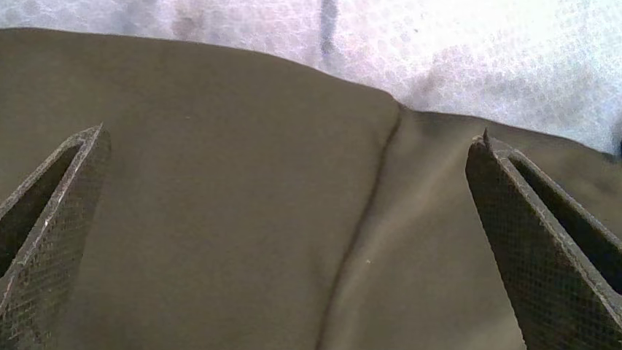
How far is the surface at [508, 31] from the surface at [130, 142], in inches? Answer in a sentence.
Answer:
The surface at [508, 31] and the surface at [130, 142] are 9.0 inches apart.
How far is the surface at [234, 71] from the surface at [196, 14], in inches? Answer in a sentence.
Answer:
The surface at [234, 71] and the surface at [196, 14] are 1.3 inches apart.
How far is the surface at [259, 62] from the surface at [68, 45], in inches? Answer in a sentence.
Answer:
The surface at [259, 62] and the surface at [68, 45] are 3.1 inches apart.
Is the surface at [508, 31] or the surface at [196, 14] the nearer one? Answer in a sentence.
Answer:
Between the surface at [508, 31] and the surface at [196, 14], the one more in the foreground is the surface at [196, 14].
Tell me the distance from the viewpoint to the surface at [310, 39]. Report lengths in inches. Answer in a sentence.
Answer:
The distance from the camera to the surface at [310, 39] is 8.8 inches.
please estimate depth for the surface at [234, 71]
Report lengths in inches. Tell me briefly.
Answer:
The surface at [234, 71] sits 7.8 inches from the camera.
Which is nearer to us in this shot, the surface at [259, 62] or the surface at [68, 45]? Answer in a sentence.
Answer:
For the surface at [259, 62] versus the surface at [68, 45], closer to the camera is the surface at [68, 45].
